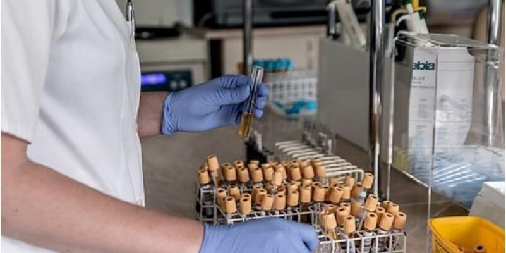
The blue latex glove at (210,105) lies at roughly 1.51 metres from the camera.
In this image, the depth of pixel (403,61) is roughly 1.52 metres.
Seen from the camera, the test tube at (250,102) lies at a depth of 1.52 metres.
